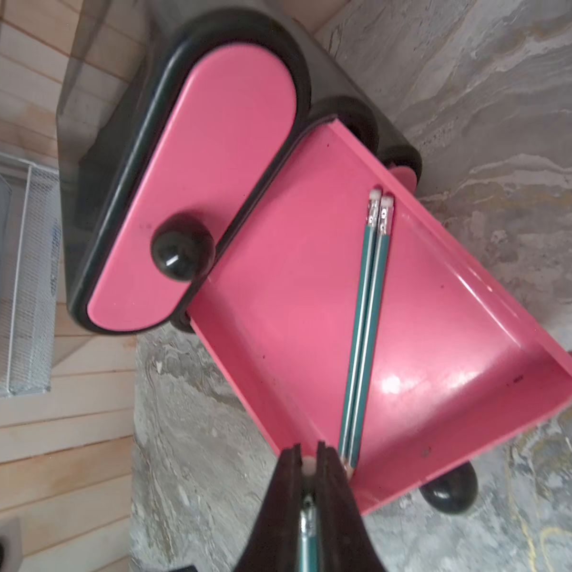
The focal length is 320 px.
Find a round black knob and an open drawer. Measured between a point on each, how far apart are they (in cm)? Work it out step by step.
Round black knob: at (448, 487), depth ≈ 16.2 cm
Open drawer: at (442, 322), depth ≈ 17.7 cm
Difference across the image ≈ 7.6 cm
Depth difference = 17.7 − 16.2 = 1.5 cm
Straight-line distance = √(difference across the image² + depth difference²) = √(7.6² + 1.5²) = 7.7 cm
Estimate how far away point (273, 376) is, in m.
0.237
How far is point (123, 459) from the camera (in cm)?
60.7
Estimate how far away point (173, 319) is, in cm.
23.0
